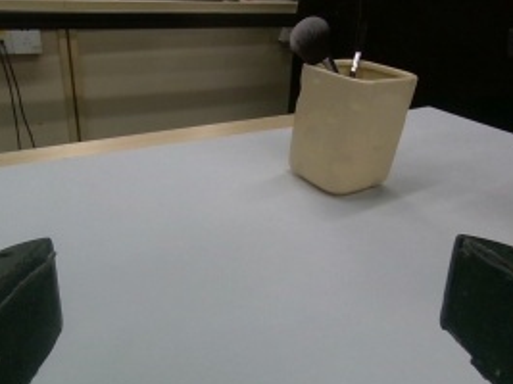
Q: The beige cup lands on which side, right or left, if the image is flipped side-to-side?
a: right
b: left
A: b: left
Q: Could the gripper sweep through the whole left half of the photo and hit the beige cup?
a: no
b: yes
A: a: no
